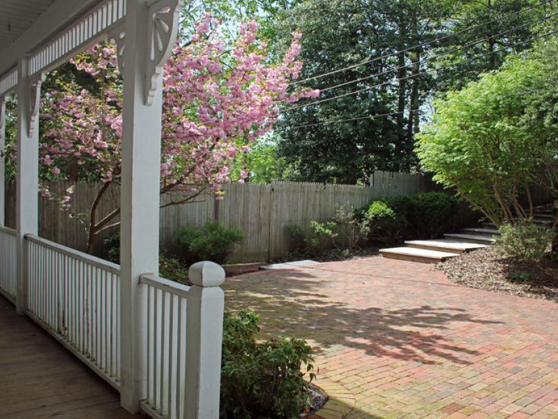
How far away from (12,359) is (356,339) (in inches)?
129

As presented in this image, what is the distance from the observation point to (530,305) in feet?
23.5

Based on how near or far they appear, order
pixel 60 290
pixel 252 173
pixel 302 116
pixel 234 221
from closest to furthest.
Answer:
pixel 60 290 < pixel 234 221 < pixel 302 116 < pixel 252 173

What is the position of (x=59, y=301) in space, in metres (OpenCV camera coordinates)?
(-2.06, 0.86, 4.80)

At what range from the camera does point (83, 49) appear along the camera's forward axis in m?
4.44

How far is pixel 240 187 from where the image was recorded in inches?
429

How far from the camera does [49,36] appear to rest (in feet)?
16.1

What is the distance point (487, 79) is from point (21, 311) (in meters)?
8.73

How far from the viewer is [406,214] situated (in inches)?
530

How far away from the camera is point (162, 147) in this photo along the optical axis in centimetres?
666

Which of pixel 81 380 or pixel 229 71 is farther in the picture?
pixel 229 71

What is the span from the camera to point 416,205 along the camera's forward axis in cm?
1341

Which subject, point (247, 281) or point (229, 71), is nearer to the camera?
point (229, 71)

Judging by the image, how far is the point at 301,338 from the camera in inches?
212

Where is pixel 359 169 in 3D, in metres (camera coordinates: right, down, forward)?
(2.99, -1.49, 18.70)

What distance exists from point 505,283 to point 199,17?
347 inches

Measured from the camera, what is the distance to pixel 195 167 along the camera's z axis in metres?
6.85

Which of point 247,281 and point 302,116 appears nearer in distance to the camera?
point 247,281

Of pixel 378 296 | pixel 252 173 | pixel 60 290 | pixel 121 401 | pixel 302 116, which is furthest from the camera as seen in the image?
pixel 252 173

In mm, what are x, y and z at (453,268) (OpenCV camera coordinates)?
(3469, 1170, 9972)

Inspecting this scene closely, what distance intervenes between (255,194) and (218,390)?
8609 mm

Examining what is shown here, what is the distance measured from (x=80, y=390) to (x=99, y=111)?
4022mm

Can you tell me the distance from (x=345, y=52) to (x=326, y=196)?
7803 mm
